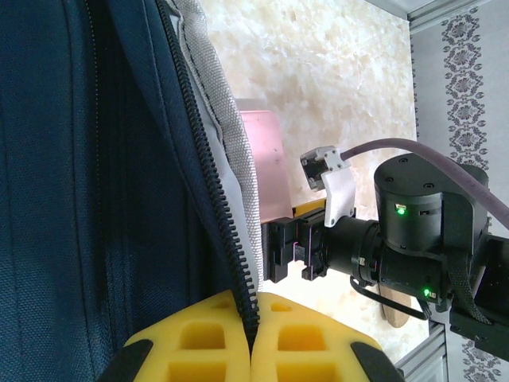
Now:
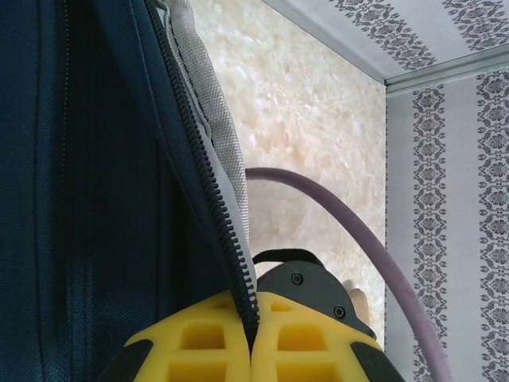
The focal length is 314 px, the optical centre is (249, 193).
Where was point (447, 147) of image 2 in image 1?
[485, 79]
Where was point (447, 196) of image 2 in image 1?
[487, 134]
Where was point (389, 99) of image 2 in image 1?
[414, 36]
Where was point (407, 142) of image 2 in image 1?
[438, 80]
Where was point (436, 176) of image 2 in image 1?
[473, 113]
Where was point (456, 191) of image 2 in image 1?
[499, 128]
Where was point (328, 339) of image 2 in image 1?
on the gripper
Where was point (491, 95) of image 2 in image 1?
out of view
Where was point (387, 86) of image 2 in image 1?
[411, 21]
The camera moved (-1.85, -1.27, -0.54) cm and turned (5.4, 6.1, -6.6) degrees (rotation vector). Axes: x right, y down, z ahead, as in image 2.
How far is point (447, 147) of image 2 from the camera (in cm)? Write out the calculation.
Match in image 1: (485, 79)
Lens distortion: small
Without the rotation = (485, 79) rotated by (-5.4, -6.1, 6.6) degrees = (440, 141)
Parallax in x = 440 - 447 = -7 px, too small to triangulate
Depth ~ 72.2 cm
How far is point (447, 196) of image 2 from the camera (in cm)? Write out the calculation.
Match in image 1: (487, 134)
Lens distortion: small
Without the rotation = (487, 134) rotated by (-5.4, -6.1, 6.6) degrees = (439, 191)
Parallax in x = 439 - 447 = -8 px, too small to triangulate
Depth ~ 71.4 cm
